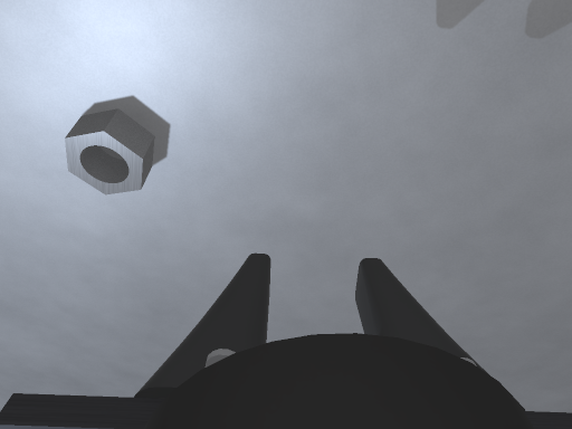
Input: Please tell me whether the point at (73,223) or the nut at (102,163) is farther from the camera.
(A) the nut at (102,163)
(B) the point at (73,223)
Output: (B)
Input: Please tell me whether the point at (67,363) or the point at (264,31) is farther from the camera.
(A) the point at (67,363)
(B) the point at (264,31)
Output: (A)
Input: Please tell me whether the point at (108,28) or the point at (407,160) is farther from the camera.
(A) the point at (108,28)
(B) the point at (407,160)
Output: (B)
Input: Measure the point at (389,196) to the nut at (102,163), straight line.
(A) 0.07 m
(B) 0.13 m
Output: (B)
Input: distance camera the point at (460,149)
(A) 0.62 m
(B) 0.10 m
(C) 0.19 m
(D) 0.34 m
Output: (C)
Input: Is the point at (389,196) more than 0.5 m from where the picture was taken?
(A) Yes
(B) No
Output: (B)
